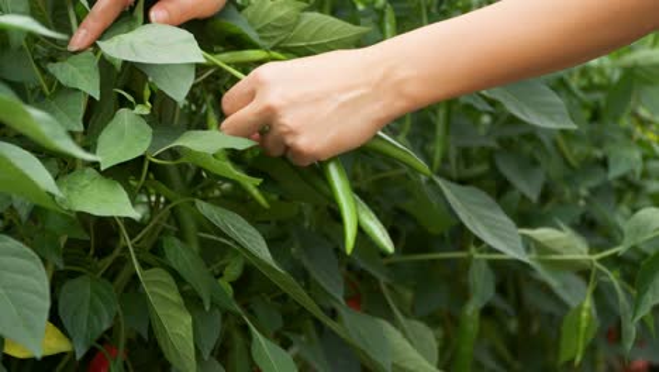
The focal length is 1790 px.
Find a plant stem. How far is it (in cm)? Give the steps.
Location: (500, 255)
Edges: (385, 261), (621, 250)
Apparent size = √((621 − 385)² + (261 − 250)²) = 236 px
Actual size ≈ 23.9 cm
Depth = focal length × actual size ÷ apparent size = 1790 × 23.9 ÷ 236 = 181.3 cm
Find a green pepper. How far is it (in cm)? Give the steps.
Location: (342, 199)
Edges: (333, 159), (351, 252)
Apparent size = √((351 − 333)² + (252 − 159)²) = 95 px
Actual size ≈ 7.3 cm
Depth = focal length × actual size ÷ apparent size = 1790 × 7.3 ÷ 95 = 137.5 cm
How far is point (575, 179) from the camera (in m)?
2.118
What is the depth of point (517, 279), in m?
2.191
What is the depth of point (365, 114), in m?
1.363
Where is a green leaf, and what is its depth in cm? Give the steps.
Location: (155, 45)
Edges: (97, 42), (200, 50)
Apparent size = √((200 − 97)² + (50 − 42)²) = 103 px
Actual size ≈ 7.4 cm
Depth = focal length × actual size ÷ apparent size = 1790 × 7.4 ÷ 103 = 128.6 cm
